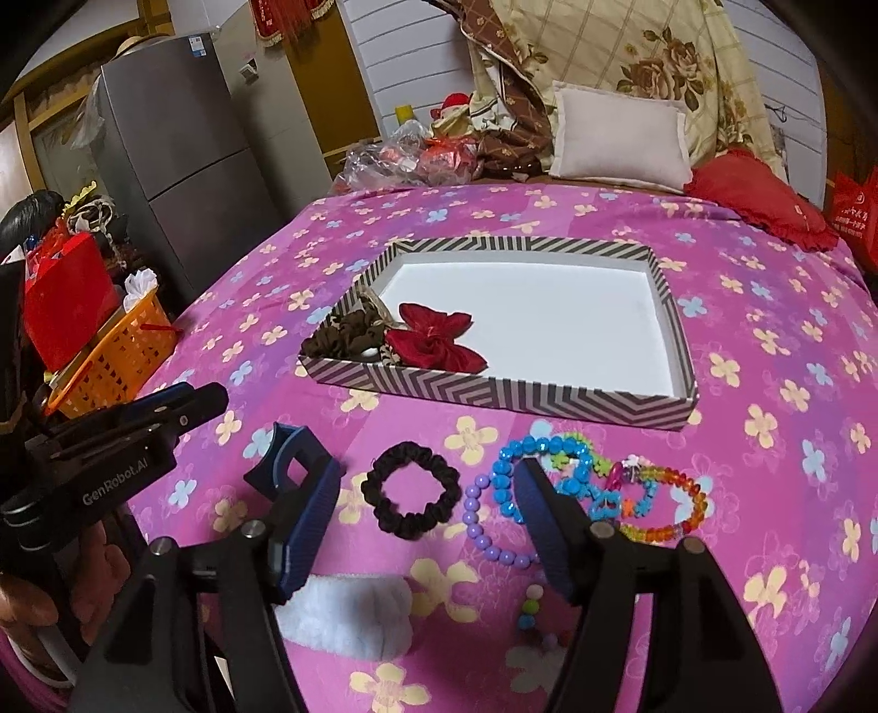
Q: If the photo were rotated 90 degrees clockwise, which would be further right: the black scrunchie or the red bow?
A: the red bow
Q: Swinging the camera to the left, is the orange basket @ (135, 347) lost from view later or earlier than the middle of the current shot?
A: later
